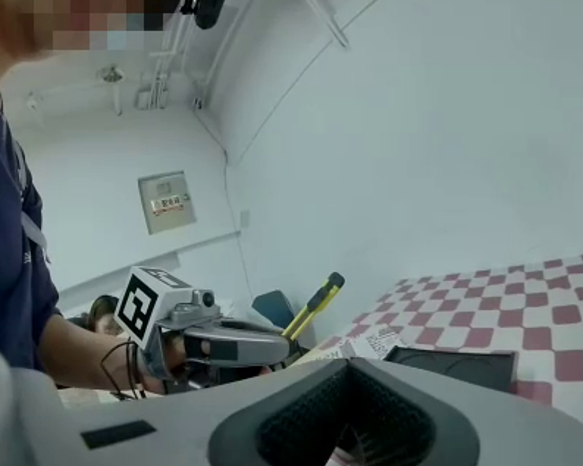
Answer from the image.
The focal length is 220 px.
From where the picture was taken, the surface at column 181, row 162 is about 2.29 meters away.
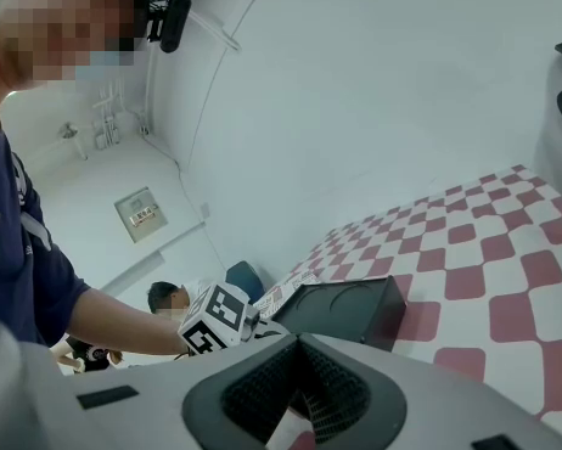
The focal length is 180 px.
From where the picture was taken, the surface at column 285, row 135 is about 1.03 meters away.
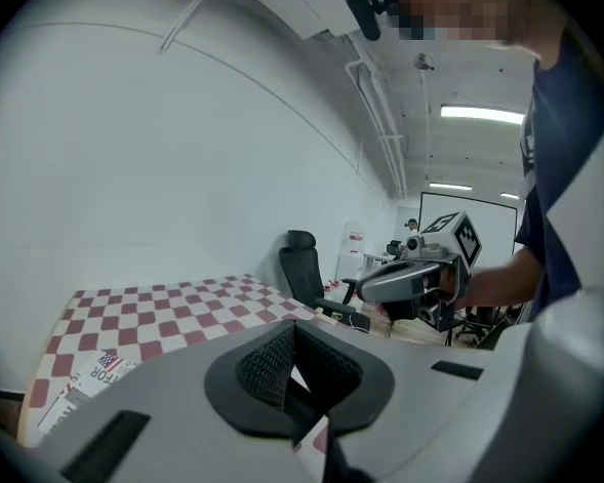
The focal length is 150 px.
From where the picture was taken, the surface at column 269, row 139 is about 1.00 meters away.
